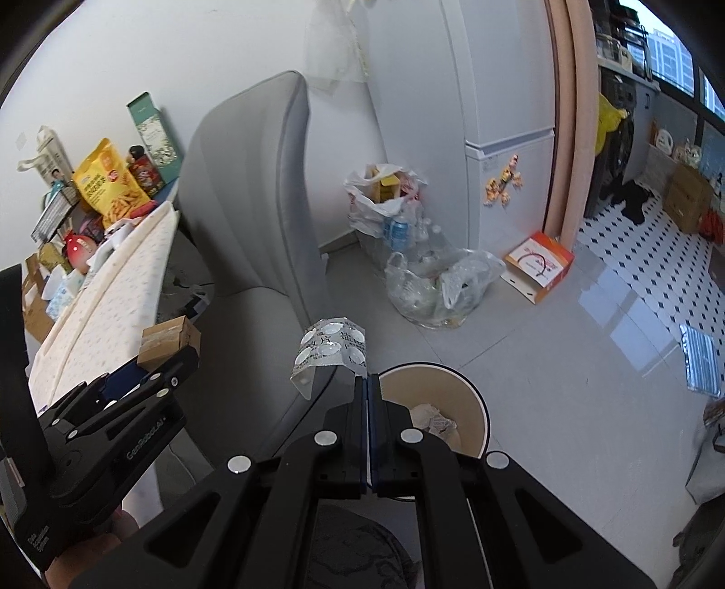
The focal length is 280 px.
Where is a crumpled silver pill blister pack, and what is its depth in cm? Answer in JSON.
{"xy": [330, 351], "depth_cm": 13.1}
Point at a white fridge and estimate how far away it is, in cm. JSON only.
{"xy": [499, 113], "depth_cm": 53.8}
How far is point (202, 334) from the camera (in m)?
0.64
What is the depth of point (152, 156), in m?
0.61
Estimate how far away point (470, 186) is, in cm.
72.6
